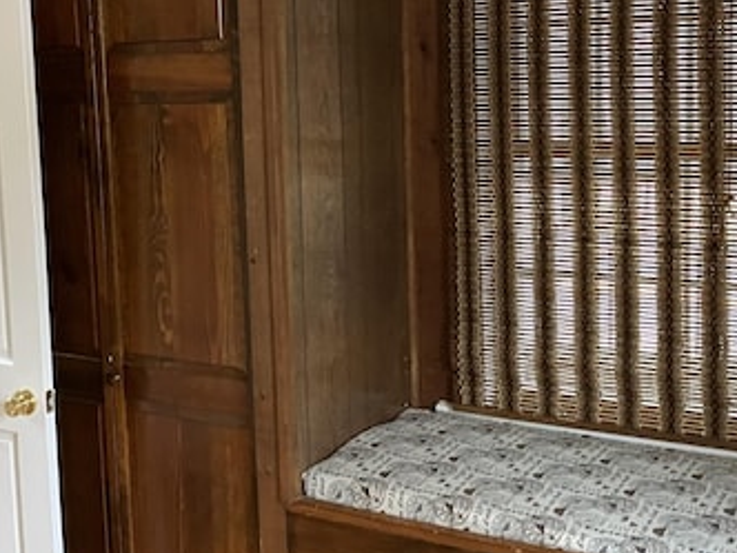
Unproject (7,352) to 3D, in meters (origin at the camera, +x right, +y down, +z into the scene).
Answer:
(-0.89, 0.19, 2.83)

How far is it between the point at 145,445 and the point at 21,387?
372 millimetres

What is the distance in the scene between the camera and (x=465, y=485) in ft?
8.86

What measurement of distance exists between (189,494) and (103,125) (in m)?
0.96

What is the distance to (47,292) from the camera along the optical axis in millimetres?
2842

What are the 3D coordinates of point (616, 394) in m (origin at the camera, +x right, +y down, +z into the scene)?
(0.61, 0.29, 2.99)

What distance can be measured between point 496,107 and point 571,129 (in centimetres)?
21

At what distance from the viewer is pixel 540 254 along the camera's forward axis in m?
3.01

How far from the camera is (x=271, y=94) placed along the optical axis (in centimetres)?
261

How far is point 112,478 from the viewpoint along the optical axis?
10.1ft

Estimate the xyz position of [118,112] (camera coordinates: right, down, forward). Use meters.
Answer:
(-0.63, -0.41, 2.87)

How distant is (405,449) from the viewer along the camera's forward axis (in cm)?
292

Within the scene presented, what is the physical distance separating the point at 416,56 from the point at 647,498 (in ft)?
4.09

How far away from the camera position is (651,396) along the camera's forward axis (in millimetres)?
2953

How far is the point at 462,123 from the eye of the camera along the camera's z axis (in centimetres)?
306

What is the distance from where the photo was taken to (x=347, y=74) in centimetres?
285

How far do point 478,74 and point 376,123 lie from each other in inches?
11.5

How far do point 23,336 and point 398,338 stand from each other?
995 millimetres
